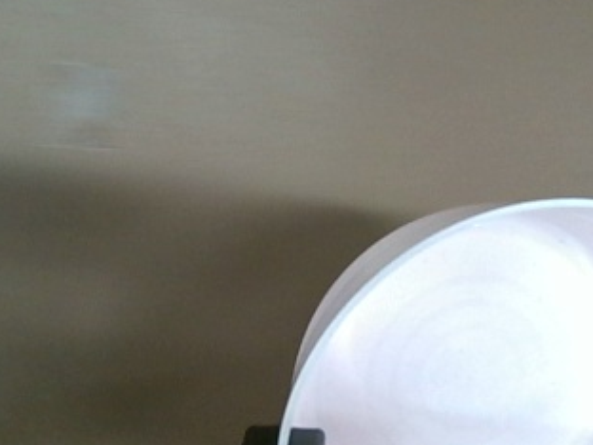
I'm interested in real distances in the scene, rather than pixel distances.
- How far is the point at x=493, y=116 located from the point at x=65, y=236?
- 0.166 m
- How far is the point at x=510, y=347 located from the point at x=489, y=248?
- 0.030 m
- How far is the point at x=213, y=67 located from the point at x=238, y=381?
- 0.117 m
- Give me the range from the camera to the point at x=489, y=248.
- 0.198 m
